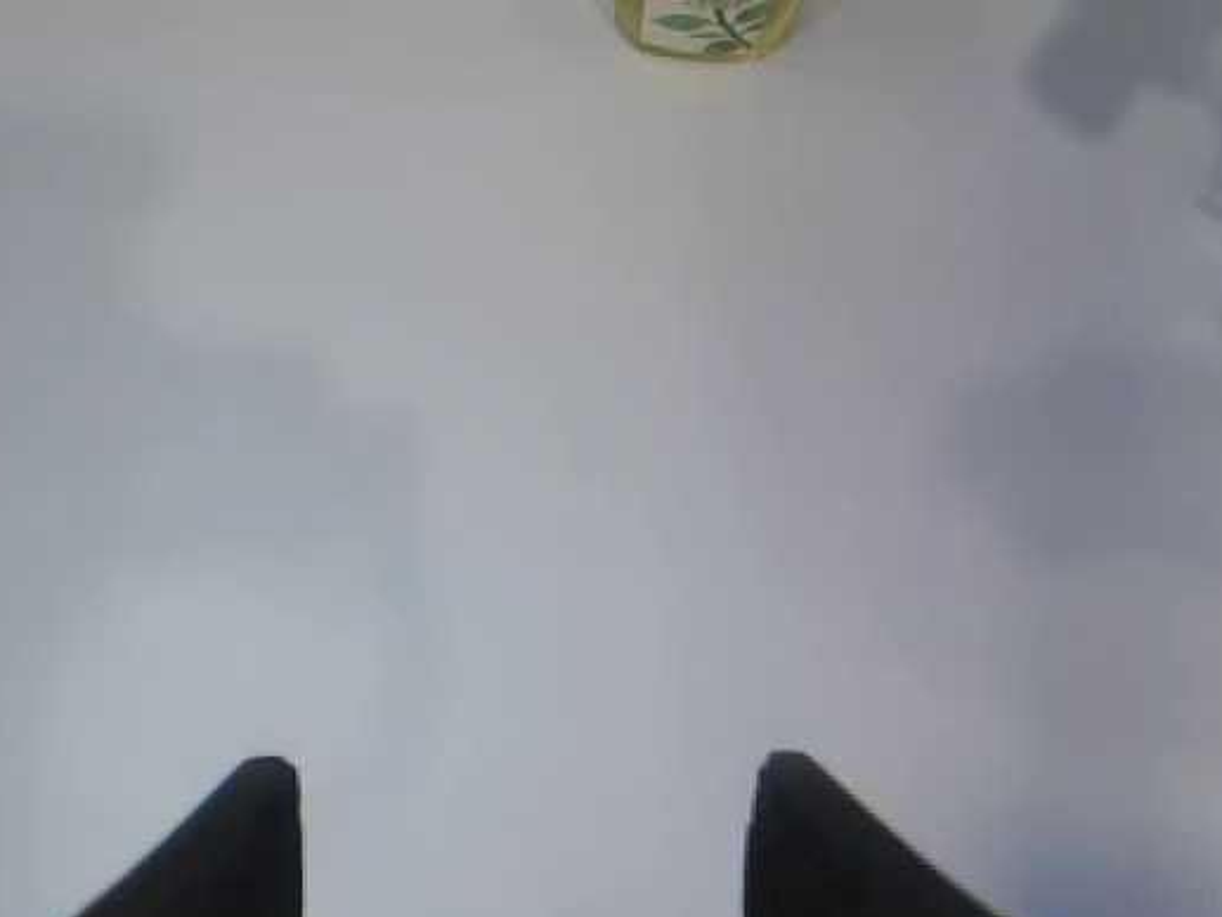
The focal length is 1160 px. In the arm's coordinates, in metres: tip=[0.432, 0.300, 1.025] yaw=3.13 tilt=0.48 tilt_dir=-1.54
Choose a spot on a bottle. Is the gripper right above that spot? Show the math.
Bottle: pixel (724, 41)
Spot straight below the gripper: (528, 714)
Offset right in the picture: about 0.062 m
Offset up in the picture: about 0.219 m
Picture right, in the arm's axes = (cos(yaw), sin(yaw)) = (cos(3.13), sin(3.13)) = (-1.000, 0.012)
Picture up, in the arm's axes = (-sin(yaw), cos(yaw)) = (-0.012, -1.000)
Move = offset right * picture right + offset up * picture up = 0.062 * (-1.000, 0.012) + 0.219 * (-0.012, -1.000) = (-0.065, -0.218) m
New position = tip + move = (0.432, 0.300) + (-0.065, -0.218) = (0.367, 0.082) m
Distance to move = sqrt((-0.065)^2 + (-0.218)^2) = 0.227 m
Lined up (within 0.02 m)? 0.227 >= 0.02, so no
